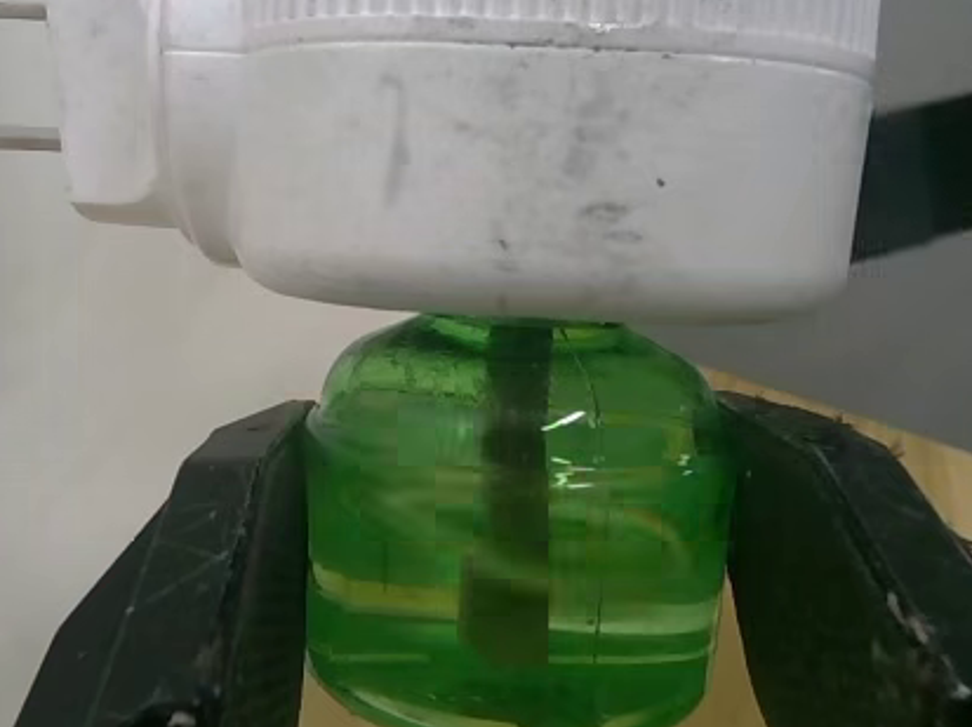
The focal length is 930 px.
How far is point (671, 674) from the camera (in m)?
0.08
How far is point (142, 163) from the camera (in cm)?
8.0
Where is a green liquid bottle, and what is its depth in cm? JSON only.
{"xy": [509, 565], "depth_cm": 7.9}
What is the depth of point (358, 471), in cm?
8.2
